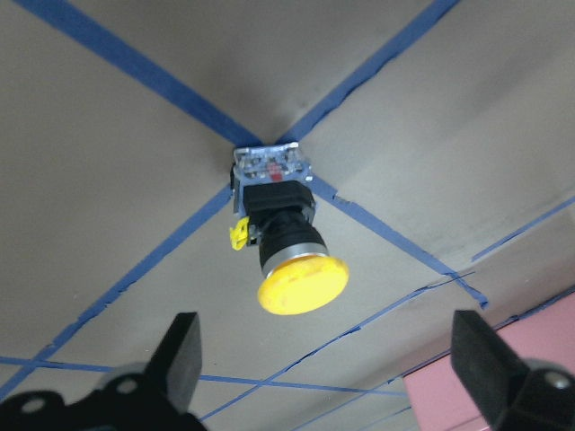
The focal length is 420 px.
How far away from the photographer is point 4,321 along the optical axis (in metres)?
0.257

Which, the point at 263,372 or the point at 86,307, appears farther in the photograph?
the point at 263,372

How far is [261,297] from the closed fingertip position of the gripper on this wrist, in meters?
0.028

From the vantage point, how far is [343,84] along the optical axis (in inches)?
7.43

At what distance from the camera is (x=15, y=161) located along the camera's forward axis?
174 millimetres

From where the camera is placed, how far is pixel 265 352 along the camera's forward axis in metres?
0.410

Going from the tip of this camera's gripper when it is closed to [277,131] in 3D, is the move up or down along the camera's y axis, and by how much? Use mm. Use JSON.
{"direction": "up", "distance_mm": 78}

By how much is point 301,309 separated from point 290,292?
0.018 m

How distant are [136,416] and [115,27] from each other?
0.124 meters

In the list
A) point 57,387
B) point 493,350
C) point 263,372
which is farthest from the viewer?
point 263,372

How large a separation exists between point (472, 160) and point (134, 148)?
19.4 centimetres

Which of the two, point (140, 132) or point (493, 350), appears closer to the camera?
point (493, 350)

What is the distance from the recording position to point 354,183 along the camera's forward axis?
24.6 centimetres

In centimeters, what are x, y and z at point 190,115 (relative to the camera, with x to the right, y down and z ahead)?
(-4.5, -4.2, 18.0)

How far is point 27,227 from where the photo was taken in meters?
0.204

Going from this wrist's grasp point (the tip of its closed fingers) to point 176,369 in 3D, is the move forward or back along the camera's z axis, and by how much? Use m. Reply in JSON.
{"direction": "back", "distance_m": 0.042}

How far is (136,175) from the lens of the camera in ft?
0.647

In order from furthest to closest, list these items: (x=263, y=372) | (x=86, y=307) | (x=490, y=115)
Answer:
(x=263, y=372) → (x=86, y=307) → (x=490, y=115)

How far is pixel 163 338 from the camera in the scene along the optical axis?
122 mm

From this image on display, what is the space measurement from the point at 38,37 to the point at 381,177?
0.586ft

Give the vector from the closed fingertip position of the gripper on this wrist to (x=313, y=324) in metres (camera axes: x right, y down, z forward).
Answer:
(0.006, 0.063, 0.229)

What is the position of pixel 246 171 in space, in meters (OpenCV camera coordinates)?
(-0.022, -0.019, 0.190)

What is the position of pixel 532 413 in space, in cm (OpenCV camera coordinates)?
(4.6, 3.9, 8.1)

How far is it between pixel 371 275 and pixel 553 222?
0.543 ft

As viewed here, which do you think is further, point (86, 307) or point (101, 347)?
point (101, 347)

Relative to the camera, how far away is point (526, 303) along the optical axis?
1.688 feet

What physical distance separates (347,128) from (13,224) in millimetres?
168
